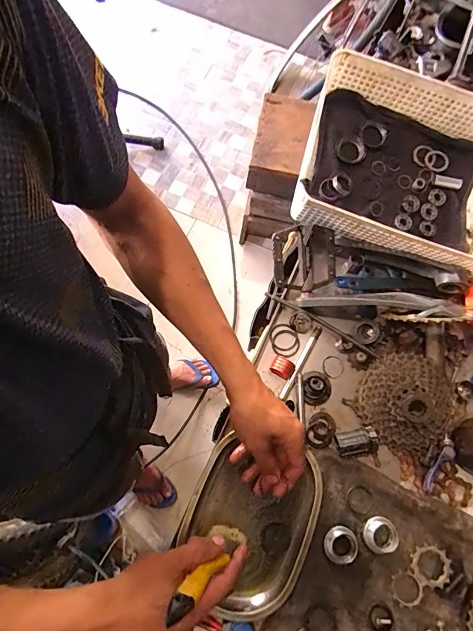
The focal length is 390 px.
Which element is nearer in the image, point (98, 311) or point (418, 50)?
point (98, 311)

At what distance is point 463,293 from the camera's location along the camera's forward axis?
0.587 m

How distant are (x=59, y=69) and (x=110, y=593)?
43.1 cm

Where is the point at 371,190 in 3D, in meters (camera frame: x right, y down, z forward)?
(0.218, -0.201, 0.631)

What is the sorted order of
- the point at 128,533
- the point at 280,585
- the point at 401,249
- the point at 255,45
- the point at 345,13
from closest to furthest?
1. the point at 280,585
2. the point at 401,249
3. the point at 128,533
4. the point at 345,13
5. the point at 255,45

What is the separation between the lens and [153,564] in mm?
378

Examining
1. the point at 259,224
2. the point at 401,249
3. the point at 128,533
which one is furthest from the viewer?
the point at 259,224

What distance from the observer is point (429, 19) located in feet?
2.592

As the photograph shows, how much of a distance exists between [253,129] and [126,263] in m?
1.568

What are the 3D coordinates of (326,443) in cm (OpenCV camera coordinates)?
(12.6, 18.1, 53.3)

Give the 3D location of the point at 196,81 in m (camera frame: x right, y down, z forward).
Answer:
(-0.187, -1.080, 1.842)

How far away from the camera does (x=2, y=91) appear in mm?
218

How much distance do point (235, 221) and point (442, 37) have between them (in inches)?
37.41

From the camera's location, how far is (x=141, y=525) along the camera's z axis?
1.189m

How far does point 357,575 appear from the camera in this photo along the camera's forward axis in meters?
0.483

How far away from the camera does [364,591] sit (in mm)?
477

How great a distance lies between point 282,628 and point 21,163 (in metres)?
0.559

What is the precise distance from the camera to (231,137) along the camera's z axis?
1.782m

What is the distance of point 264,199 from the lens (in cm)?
136.7

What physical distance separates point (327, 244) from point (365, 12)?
1.600 m

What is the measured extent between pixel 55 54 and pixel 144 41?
2.055 m

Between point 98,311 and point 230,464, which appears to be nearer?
point 98,311
